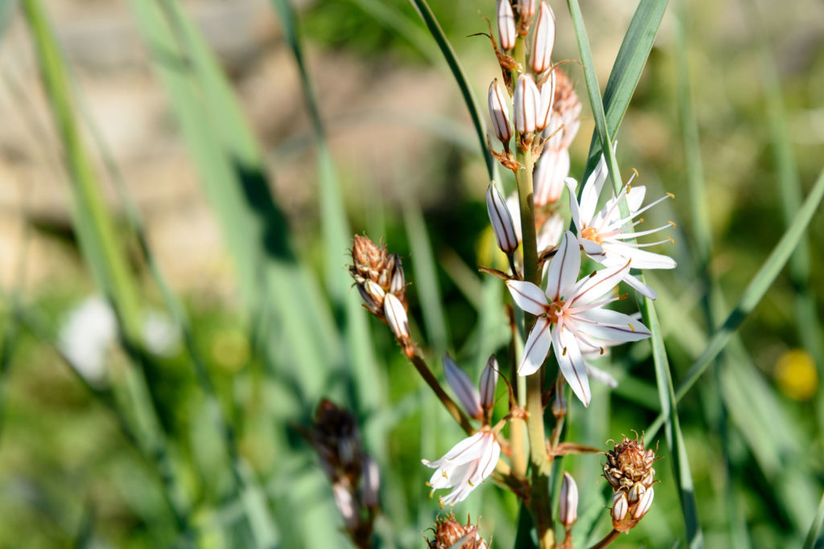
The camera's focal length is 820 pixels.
Prompt: i need the depth for the flower petal at (571, 363)
Report lengths in centimeters.
Response: 18.4 centimetres

Prompt: Tell me if the white flower at (573, 316) would slide into a 2 centimetres opening without touching the sides.
Response: nope

Prompt: How much jaw opening does the cluster of buds at (381, 284) require, in centimeters?
Response: 1.2 centimetres

Prompt: What distance separates the white flower at (573, 316) from the camera, in centimeters?
Response: 19.8 centimetres

